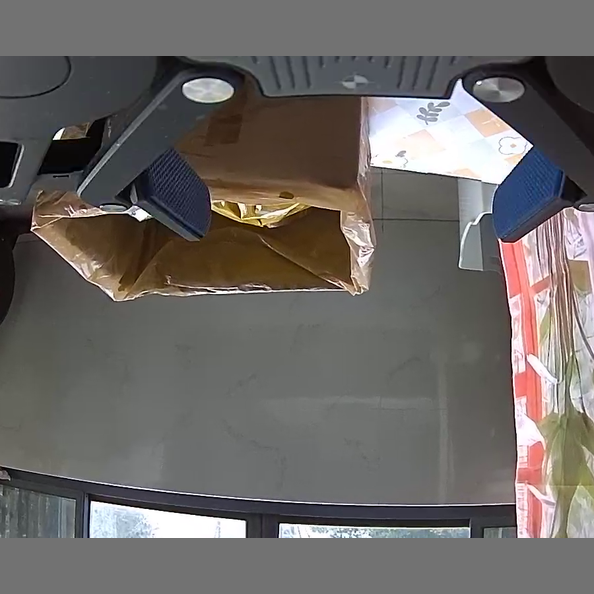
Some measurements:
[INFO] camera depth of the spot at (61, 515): 1.71 metres.
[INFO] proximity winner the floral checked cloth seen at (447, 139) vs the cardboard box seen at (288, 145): The cardboard box.
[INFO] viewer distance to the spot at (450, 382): 1.51 metres.
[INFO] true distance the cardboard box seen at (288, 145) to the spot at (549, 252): 0.53 metres.
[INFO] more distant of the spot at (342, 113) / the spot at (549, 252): The spot at (549, 252).
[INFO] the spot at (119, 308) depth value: 1.81 metres.
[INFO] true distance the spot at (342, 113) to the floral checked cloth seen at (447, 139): 0.27 metres.
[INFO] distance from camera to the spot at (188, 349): 1.70 metres.
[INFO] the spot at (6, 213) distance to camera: 1.79 metres.
